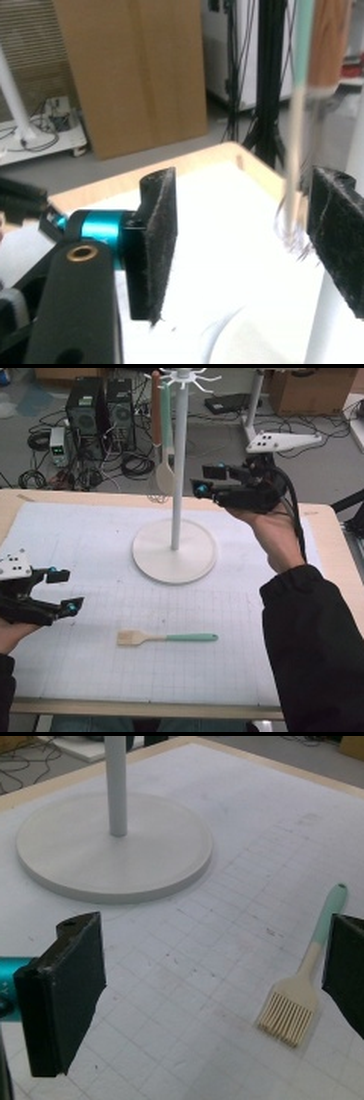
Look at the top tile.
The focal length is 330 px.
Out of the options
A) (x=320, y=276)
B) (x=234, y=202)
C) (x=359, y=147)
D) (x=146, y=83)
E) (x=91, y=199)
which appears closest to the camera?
(x=359, y=147)

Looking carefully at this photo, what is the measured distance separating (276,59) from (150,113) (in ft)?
2.863

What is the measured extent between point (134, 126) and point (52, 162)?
0.542 metres

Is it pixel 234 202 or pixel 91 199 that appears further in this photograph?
pixel 91 199

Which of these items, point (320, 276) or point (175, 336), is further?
point (320, 276)

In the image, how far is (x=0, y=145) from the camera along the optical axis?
2.143m

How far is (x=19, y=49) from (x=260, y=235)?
87.83 inches

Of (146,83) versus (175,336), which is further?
(146,83)

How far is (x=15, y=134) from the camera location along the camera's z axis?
224.1 cm

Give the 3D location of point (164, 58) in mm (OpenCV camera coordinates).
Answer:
(-93, -694, 1862)

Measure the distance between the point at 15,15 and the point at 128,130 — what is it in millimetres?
989

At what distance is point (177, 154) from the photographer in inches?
79.61

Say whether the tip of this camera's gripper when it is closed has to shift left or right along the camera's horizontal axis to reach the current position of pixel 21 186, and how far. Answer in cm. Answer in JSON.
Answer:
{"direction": "left", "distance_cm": 19.3}

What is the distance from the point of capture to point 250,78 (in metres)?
2.083

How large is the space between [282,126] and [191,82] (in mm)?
736

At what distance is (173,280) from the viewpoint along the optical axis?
457 mm

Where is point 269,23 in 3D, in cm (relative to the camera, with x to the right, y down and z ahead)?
(34.5, -62.5, 126.8)

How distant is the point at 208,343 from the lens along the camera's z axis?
0.375 metres

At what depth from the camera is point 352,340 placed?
0.343 m

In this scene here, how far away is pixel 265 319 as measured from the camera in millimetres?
378

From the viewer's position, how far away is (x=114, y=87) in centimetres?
185.2

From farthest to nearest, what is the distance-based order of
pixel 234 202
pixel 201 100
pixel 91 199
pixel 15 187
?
pixel 201 100, pixel 91 199, pixel 234 202, pixel 15 187

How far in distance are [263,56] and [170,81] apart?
71.1 centimetres

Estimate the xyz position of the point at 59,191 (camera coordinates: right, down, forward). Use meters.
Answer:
(-0.637, 0.052, 1.795)

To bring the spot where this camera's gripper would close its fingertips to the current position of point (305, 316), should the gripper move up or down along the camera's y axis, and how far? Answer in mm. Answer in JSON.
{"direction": "down", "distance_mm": 151}

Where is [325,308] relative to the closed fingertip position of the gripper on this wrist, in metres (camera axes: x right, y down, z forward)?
(0.090, 0.090, 0.129)

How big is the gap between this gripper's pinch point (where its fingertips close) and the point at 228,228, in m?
0.427
